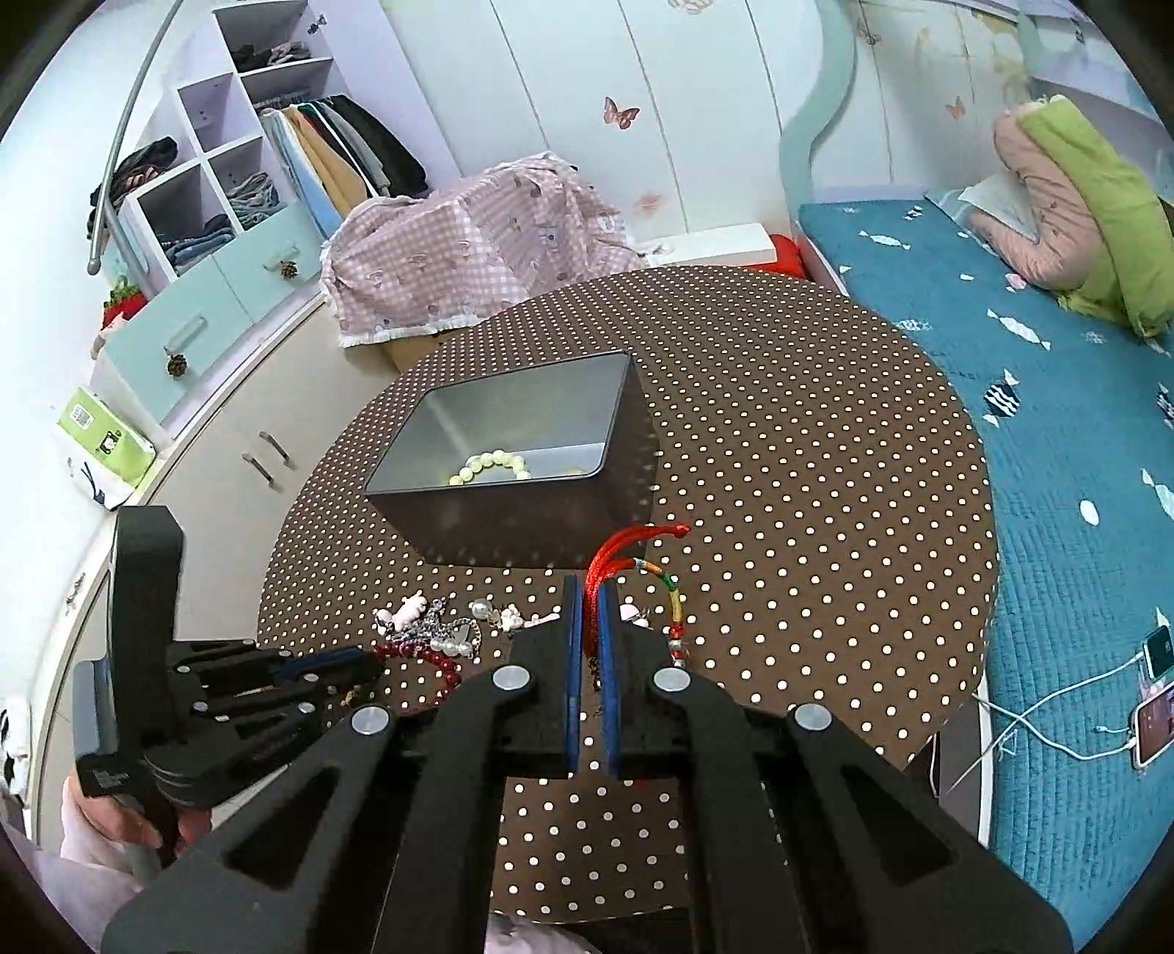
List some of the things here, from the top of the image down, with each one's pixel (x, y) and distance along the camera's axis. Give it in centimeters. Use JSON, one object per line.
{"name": "hanging clothes", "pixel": [406, 175], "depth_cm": 120.4}
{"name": "hanging clothes", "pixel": [310, 188], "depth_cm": 92.6}
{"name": "hanging clothes", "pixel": [345, 189], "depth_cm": 99.8}
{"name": "pink checkered cloth", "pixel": [503, 236], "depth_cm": 97.0}
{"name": "dark brown box", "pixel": [584, 432], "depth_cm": 28.9}
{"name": "pale green bead bracelet", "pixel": [476, 463], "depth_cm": 31.3}

